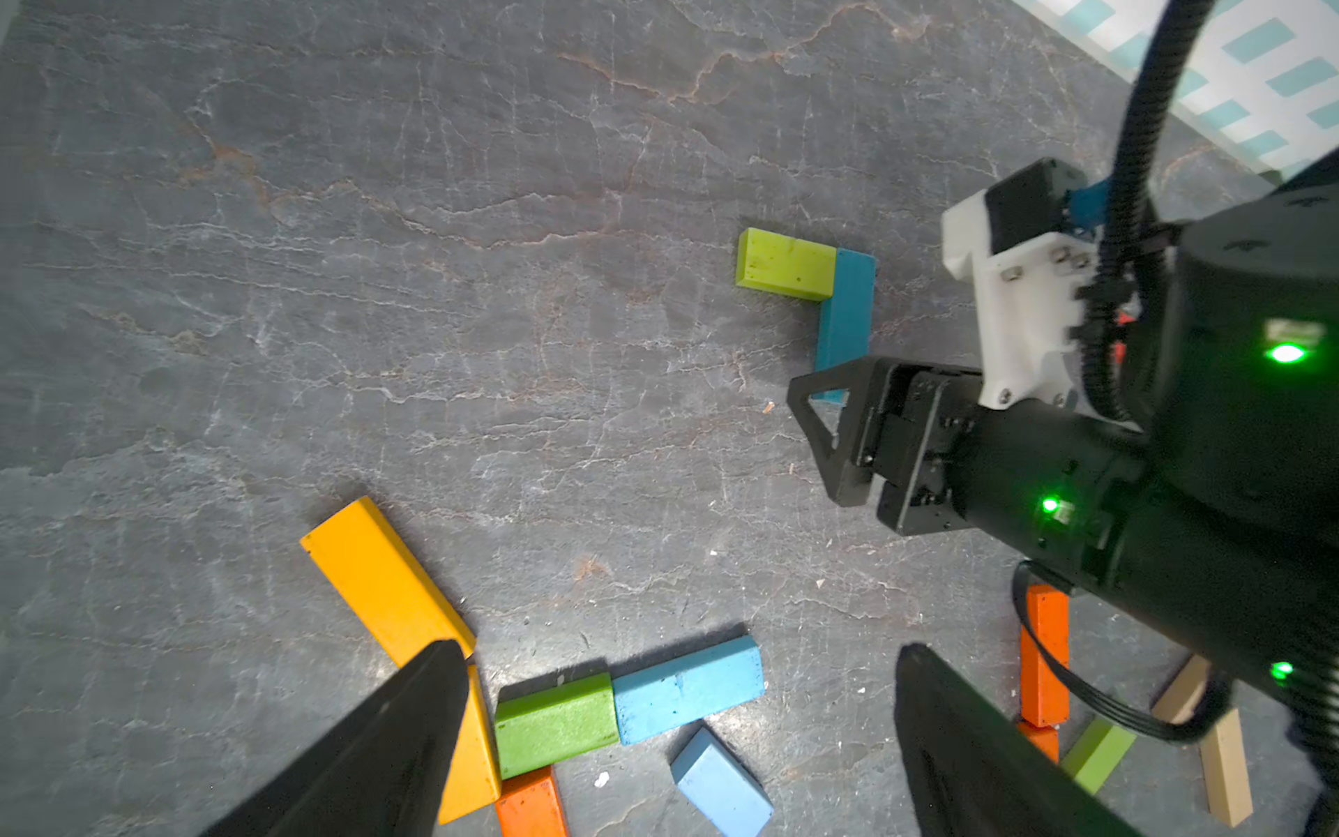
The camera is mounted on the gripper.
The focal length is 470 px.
With the gripper opened to 76 millimeters, will the small yellow block at (788, 266) fit between the fingers? True or false? -> true
Compute the depth of the small yellow block at (788, 266) in camera coordinates. -> 281 millimeters
